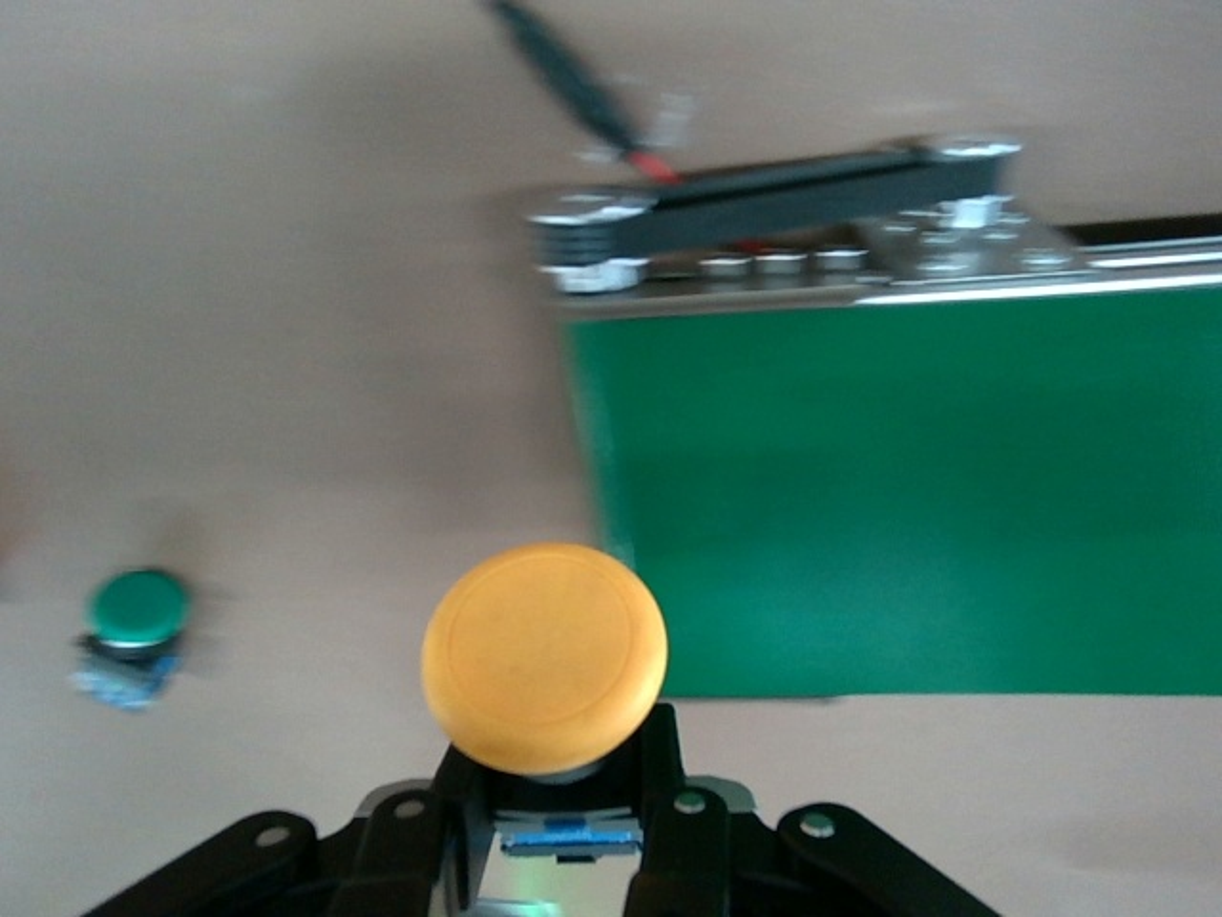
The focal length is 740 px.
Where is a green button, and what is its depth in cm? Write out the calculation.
Location: (138, 610)
Edges: (139, 570), (139, 644)
Apparent span = 644 − 570 = 74 px
Physical span ≈ 3.6 cm
Distance from the camera = focal length × physical span / apparent span = 740 × 3.6 / 74 = 36.0 cm
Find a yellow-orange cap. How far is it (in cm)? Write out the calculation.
Location: (545, 644)
Edges: (422, 659), (665, 659)
Apparent span = 665 − 422 = 243 px
Physical span ≈ 3.9 cm
Distance from the camera = focal length × physical span / apparent span = 740 × 3.9 / 243 = 11.9 cm
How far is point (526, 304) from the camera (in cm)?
26.2
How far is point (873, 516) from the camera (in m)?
0.22
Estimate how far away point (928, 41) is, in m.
0.20
